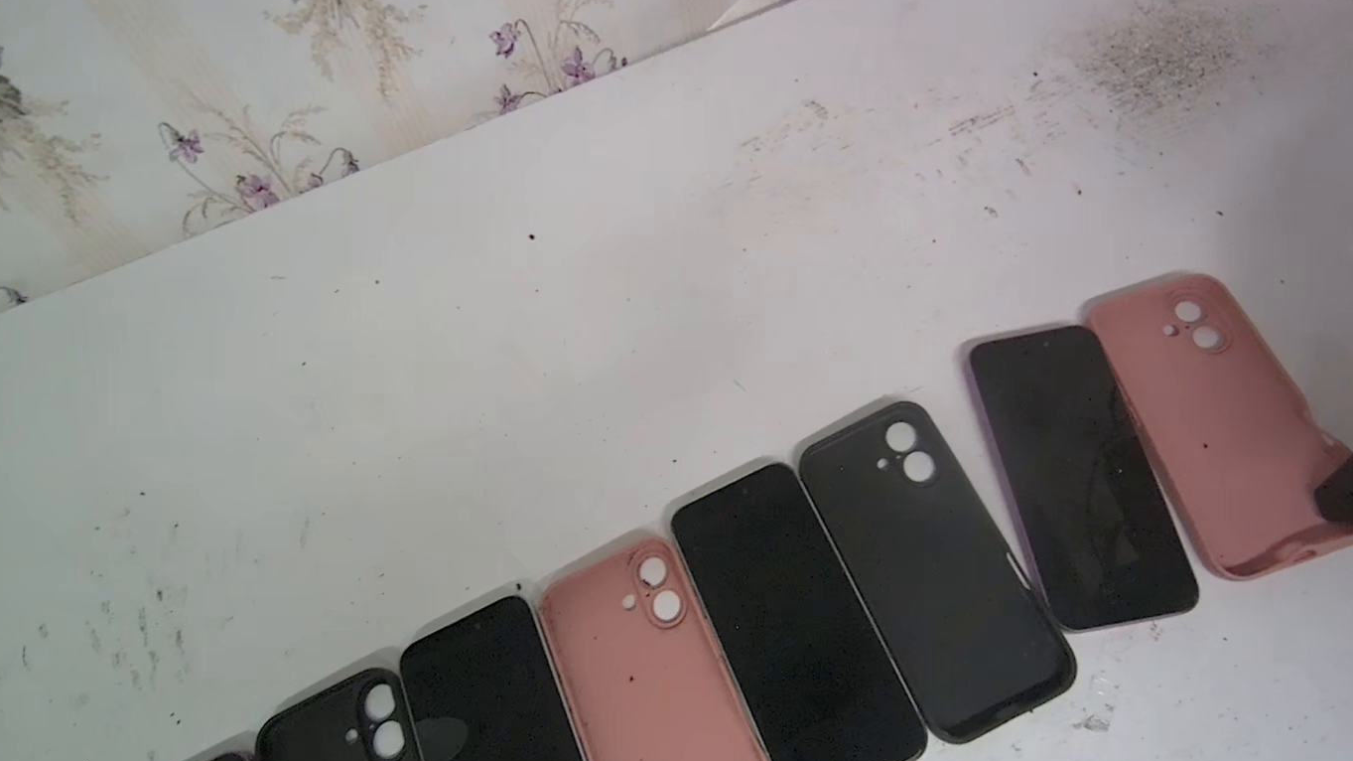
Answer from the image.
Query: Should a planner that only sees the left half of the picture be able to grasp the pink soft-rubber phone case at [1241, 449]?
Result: no
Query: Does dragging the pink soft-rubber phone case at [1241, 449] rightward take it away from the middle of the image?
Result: yes
